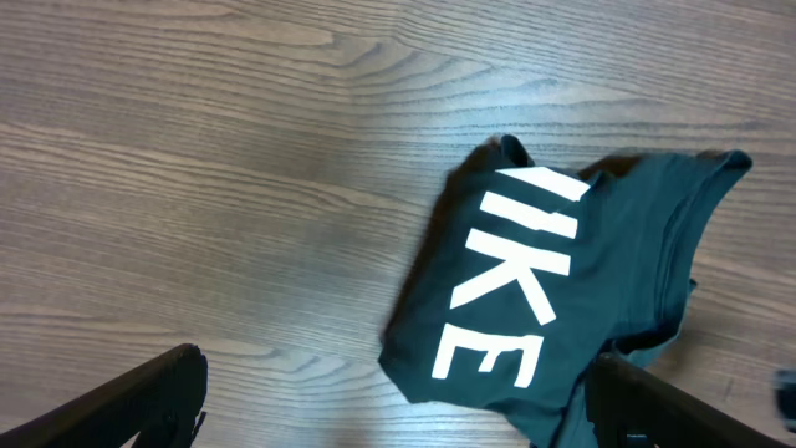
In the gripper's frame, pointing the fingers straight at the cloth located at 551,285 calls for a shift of 118 millimetres to the right and 107 millimetres down.
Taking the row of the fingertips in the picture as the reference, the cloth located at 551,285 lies above it.
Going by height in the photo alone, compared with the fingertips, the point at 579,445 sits lower.
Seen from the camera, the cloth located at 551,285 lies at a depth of 312 millimetres.
